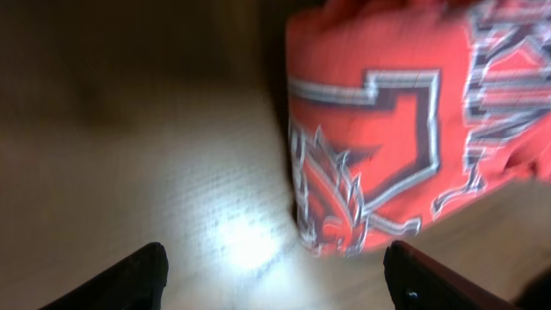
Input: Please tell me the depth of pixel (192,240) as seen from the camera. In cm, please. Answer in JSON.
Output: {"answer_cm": 16.8}
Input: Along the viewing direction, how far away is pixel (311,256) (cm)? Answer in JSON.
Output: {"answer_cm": 19.8}
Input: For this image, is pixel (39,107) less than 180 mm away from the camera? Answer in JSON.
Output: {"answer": true}
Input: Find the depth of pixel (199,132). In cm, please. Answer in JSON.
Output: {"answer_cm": 15.7}
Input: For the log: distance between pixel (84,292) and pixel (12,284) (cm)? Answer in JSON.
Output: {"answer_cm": 12.9}
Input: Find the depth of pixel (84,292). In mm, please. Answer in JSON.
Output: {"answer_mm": 61}
